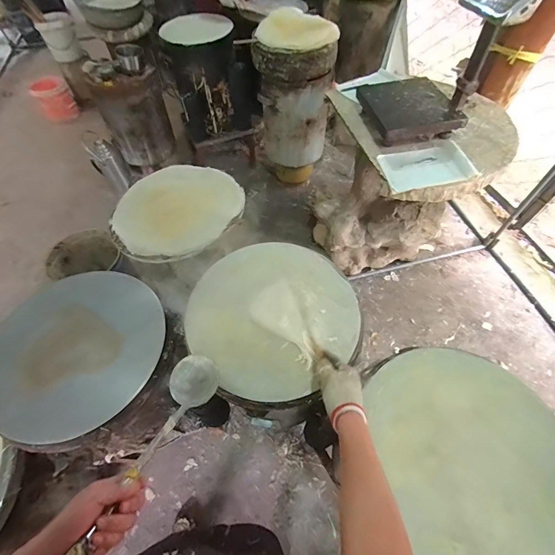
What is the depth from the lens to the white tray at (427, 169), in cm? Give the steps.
Edges: (380, 174), (467, 157)
Actual size across the view ≈ 32.1 cm
Size in the image = √((467 − 380)² + (174 − 157)²) = 89 px
Focal length ≈ 310 px
Distance = focal length × actual size ÷ size in the image = 310 × 32.1 ÷ 89 = 111.8 cm
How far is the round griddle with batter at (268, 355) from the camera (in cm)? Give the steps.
Edges: (183, 322), (361, 322)
Actual size across the view ≈ 40.6 cm
Size in the image = 361 − 183 = 178 px
Distance = focal length × actual size ÷ size in the image = 310 × 40.6 ÷ 178 = 70.7 cm
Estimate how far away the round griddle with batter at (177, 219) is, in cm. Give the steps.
Edges: (116, 242), (239, 183)
Actual size across the view ≈ 40.3 cm
Size in the image = √((239 − 116)² + (242 − 183)²) = 136 px
Distance = focal length × actual size ÷ size in the image = 310 × 40.3 ÷ 136 = 91.9 cm
